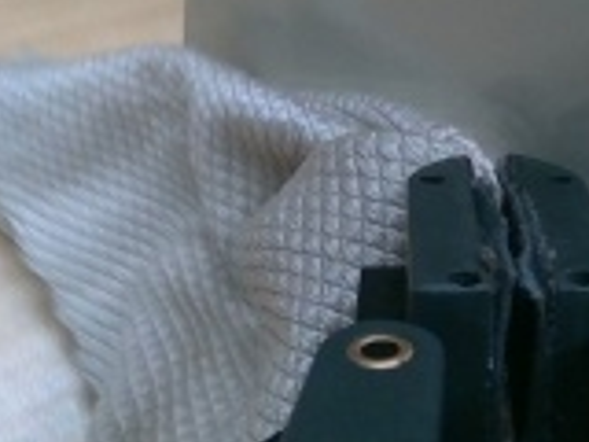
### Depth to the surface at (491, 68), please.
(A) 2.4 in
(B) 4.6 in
B

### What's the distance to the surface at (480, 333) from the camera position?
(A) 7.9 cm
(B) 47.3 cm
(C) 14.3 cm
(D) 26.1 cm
A

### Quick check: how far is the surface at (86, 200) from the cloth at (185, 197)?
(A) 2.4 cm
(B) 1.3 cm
A

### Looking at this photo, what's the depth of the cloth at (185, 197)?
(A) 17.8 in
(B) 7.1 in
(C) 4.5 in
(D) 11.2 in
B

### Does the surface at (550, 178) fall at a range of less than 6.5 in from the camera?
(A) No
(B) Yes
B

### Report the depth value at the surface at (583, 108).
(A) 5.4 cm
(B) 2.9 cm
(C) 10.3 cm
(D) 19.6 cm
C

